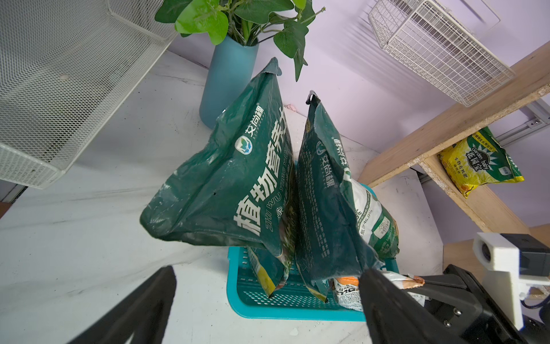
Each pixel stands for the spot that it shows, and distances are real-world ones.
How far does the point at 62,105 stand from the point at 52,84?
0.124 ft

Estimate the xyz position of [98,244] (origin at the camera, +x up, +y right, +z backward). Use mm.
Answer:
(-109, -268, -297)

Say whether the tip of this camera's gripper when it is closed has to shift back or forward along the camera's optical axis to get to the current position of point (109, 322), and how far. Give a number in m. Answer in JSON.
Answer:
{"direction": "back", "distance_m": 0.035}

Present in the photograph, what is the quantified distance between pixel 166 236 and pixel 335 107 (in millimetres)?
646

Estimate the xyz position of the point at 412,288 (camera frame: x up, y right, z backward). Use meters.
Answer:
(-0.141, 0.178, -0.244)

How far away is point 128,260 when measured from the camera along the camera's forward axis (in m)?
0.30

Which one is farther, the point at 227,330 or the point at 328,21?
the point at 328,21

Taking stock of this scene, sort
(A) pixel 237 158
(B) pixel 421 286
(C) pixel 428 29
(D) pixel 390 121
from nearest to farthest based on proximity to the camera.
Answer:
(A) pixel 237 158 → (B) pixel 421 286 → (C) pixel 428 29 → (D) pixel 390 121

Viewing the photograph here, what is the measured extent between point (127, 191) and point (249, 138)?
29.5 centimetres

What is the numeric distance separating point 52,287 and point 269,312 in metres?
0.29

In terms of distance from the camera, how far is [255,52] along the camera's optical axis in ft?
1.17

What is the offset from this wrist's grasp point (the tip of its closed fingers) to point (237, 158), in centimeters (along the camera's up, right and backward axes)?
(6.0, -3.1, -7.5)

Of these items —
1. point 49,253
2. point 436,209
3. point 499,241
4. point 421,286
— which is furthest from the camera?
point 436,209

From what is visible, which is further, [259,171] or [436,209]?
[436,209]

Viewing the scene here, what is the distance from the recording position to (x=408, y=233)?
64.5 centimetres

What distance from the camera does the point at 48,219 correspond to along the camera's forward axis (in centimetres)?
28.7

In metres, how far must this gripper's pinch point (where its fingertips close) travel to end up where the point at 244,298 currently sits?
0.21

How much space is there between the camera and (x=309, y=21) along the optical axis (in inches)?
13.10

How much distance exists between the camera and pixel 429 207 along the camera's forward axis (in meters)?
0.81

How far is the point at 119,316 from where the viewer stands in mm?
63

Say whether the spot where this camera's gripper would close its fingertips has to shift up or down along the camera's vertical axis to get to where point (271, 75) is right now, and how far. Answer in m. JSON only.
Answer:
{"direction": "up", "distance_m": 0.147}

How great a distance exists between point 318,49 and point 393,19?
6.81 inches

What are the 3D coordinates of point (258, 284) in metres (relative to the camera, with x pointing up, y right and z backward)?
(-0.188, -0.023, -0.337)

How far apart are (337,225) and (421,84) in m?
0.63

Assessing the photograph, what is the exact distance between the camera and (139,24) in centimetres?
38.1

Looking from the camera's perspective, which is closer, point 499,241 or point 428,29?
point 499,241

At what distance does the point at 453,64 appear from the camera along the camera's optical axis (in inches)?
19.24
